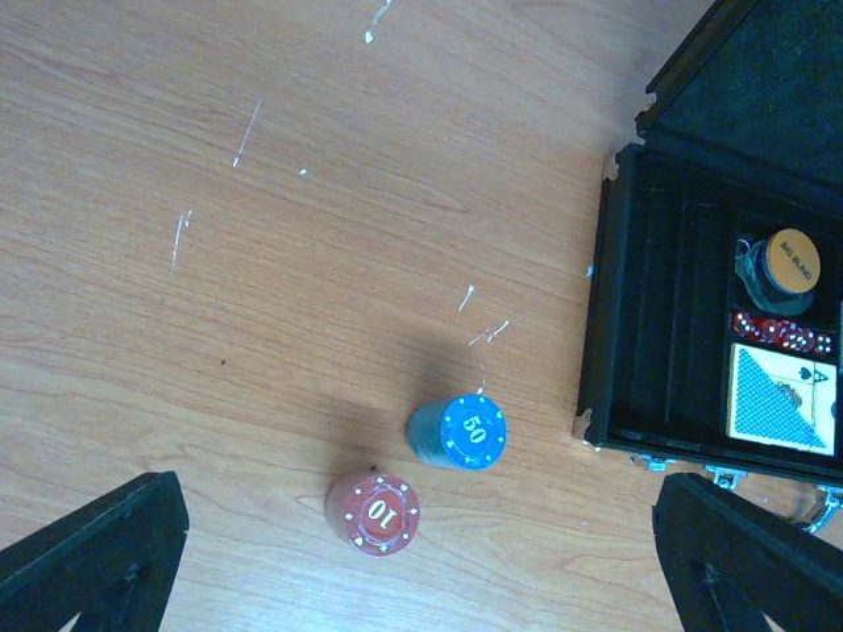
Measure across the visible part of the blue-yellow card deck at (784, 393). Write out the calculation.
Real span: about 6.3 cm
Edge pixels: (775, 444), (791, 357)
Apparent span = sqrt((791 - 775)^2 + (444 - 357)^2) = 88 px
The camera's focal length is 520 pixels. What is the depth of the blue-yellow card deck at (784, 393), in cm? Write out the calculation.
Depth = focal length * real span / apparent span = 520 * 6.3 / 88 = 37.2 cm
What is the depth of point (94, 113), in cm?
29.3
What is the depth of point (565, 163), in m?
0.369
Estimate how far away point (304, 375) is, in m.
0.302
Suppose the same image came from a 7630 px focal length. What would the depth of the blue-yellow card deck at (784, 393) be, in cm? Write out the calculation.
Depth = focal length * real span / apparent span = 7630 * 6.3 / 88 = 546.2 cm
